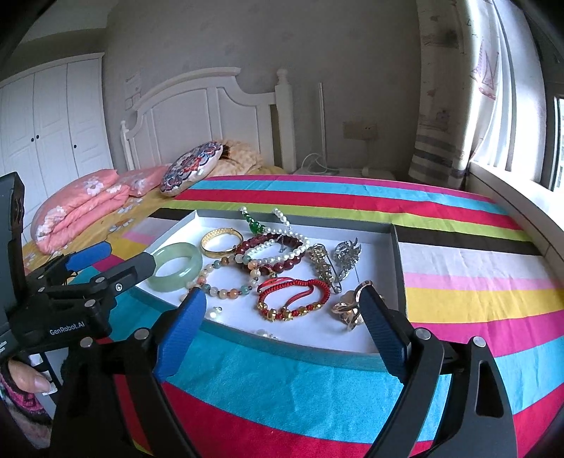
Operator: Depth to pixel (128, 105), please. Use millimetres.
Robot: 1304
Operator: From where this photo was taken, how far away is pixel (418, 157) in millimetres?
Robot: 719
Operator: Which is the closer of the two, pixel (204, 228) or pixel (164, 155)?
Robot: pixel (204, 228)
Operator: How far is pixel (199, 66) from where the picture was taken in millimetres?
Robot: 1016
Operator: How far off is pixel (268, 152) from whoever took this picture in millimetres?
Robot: 1177
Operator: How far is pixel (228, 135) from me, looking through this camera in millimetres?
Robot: 1187
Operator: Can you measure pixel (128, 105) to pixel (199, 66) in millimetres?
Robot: 886
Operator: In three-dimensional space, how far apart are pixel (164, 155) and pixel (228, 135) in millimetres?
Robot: 630
